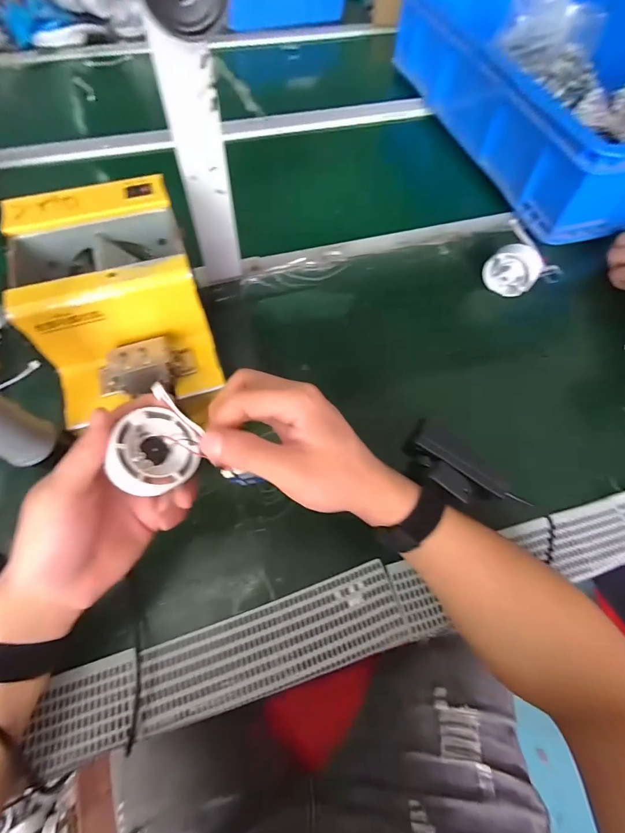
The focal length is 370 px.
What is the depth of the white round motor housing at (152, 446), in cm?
24.6
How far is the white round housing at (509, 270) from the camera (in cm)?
45.0
